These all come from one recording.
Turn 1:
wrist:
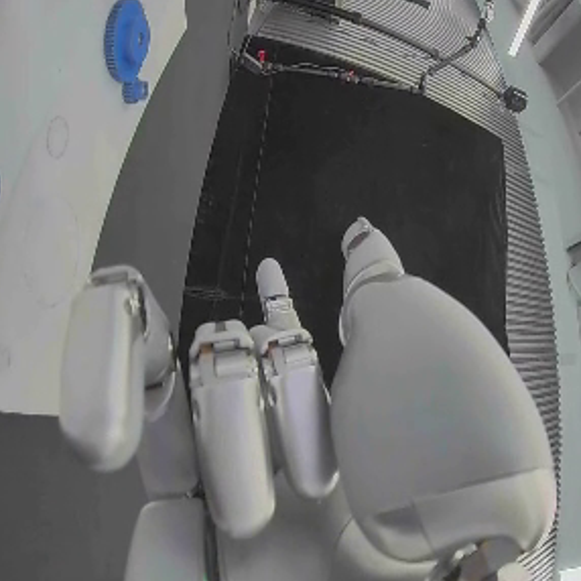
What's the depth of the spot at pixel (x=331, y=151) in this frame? approx. 95.1 cm
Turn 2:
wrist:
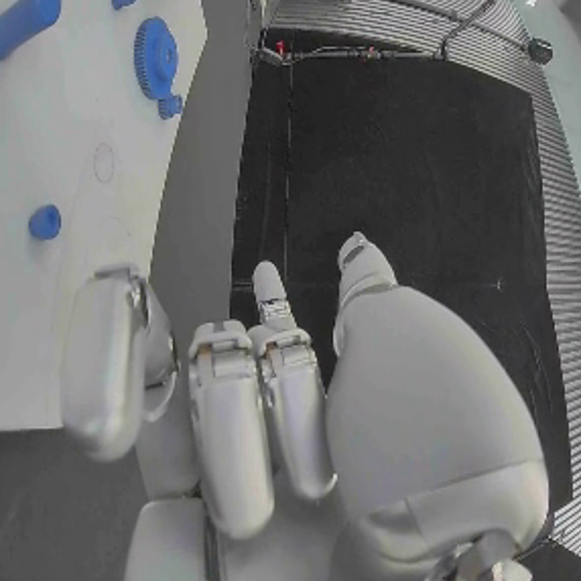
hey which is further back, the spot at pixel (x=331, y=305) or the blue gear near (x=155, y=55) the spot at pixel (x=331, y=305)
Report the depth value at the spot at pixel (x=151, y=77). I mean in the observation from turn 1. approx. 26.7 cm
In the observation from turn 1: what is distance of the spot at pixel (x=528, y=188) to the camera approx. 121.0 cm
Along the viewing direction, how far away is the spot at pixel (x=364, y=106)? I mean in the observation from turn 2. approx. 91.2 cm
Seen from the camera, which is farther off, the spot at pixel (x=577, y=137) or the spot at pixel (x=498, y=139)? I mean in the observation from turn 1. the spot at pixel (x=577, y=137)
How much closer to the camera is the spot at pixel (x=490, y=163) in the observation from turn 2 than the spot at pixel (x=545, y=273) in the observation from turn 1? 22.7 cm
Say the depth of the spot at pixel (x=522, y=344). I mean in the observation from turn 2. approx. 84.6 cm
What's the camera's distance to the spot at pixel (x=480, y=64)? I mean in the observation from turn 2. approx. 100.0 cm
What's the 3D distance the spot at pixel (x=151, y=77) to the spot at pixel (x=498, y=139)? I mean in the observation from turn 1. approx. 156.5 cm
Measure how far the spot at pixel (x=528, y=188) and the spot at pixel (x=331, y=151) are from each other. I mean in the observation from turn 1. approx. 133.4 cm
